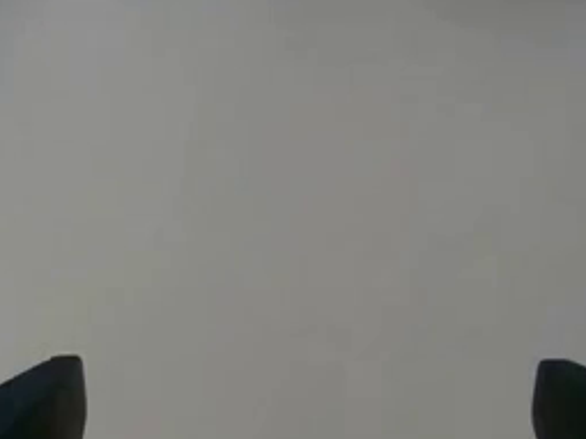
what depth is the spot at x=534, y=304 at 26.3 centimetres
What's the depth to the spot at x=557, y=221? 29.0 centimetres
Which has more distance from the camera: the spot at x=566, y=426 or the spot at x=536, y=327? The spot at x=536, y=327
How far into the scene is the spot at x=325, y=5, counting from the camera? 40.4 centimetres
